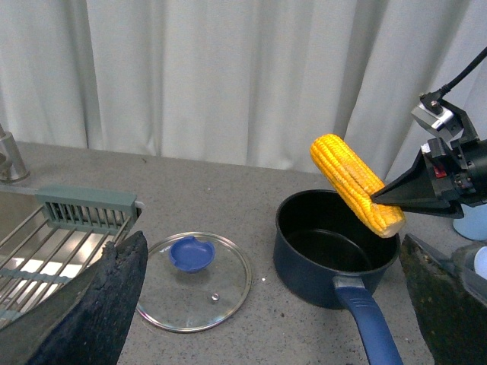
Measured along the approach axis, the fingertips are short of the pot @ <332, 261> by 0.274 m.
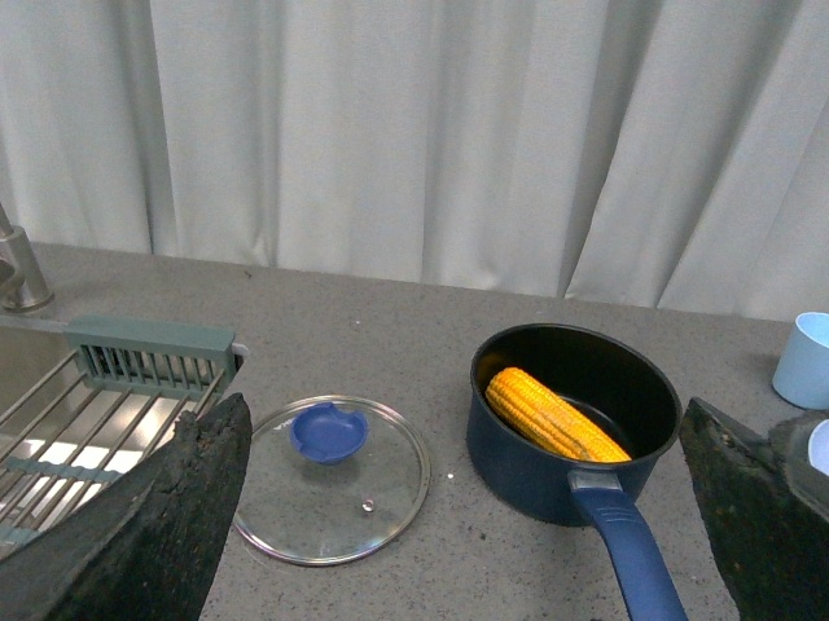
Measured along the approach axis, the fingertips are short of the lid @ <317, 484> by 0.223 m.
